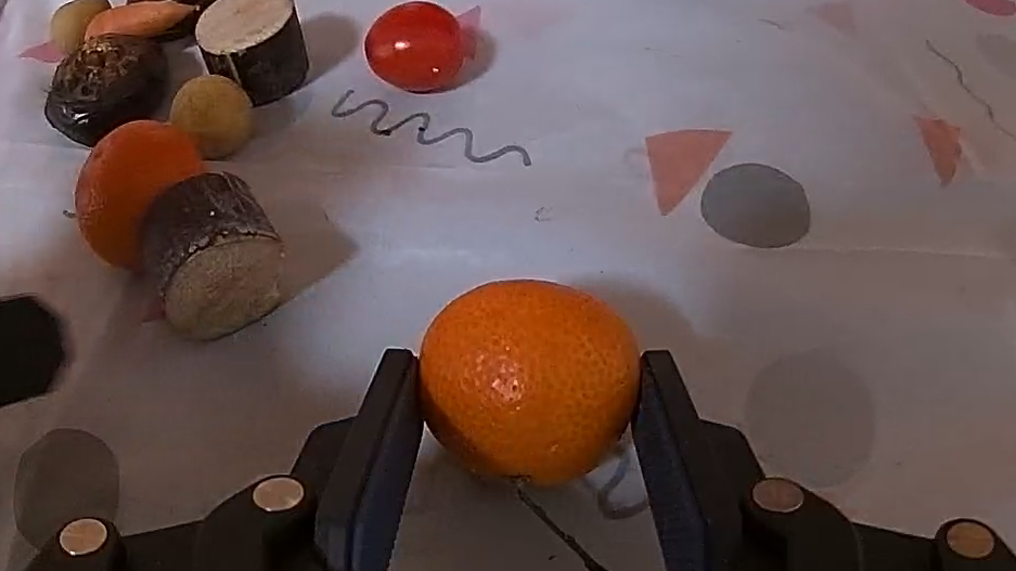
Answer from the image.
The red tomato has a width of 3.3cm.
